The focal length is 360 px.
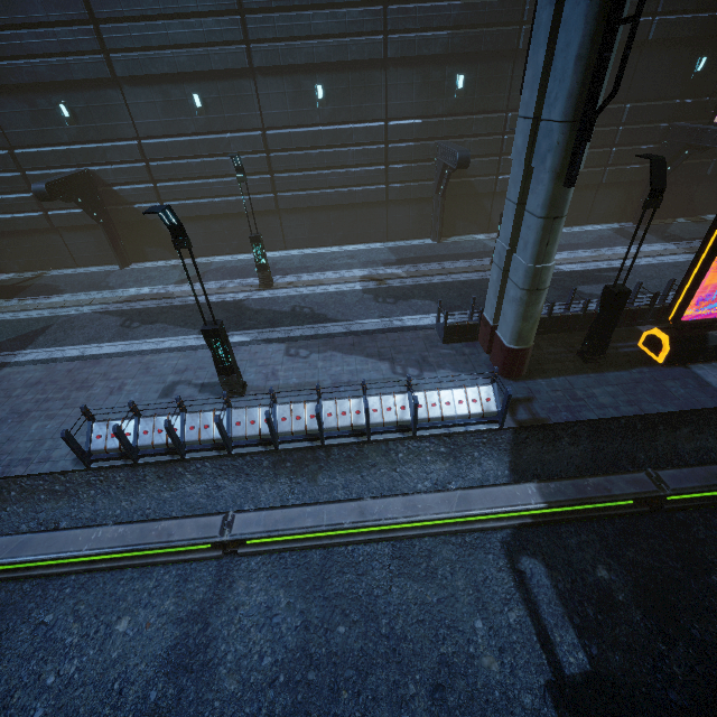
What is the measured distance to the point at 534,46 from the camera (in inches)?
300

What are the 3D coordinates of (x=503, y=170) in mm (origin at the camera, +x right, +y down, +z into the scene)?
(7771, -10052, 19203)

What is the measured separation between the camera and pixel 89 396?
11461 mm

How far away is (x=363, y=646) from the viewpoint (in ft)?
22.3

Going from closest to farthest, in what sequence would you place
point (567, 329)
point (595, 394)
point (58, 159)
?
1. point (595, 394)
2. point (567, 329)
3. point (58, 159)

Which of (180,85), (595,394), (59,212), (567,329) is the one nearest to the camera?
(595,394)

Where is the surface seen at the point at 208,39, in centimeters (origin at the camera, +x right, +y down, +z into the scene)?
(-636, -1356, 1525)

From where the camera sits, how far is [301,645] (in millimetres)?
6867

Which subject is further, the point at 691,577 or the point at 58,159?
the point at 58,159

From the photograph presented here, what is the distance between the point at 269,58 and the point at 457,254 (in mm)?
12392

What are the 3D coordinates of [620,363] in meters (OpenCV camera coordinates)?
(8.20, 0.16, 11.23)

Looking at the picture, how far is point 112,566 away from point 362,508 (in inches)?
227

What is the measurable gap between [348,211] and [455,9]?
9400 millimetres

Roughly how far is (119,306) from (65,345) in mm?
3116

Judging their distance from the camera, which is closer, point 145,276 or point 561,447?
point 561,447

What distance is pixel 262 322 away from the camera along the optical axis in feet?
47.8

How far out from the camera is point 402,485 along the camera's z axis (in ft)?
30.3

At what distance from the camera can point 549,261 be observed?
343 inches

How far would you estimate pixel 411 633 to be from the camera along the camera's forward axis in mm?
6922

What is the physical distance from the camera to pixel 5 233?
1939cm

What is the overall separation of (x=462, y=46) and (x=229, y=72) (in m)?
10.5

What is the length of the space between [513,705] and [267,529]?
544cm

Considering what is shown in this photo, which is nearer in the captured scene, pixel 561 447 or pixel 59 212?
pixel 561 447
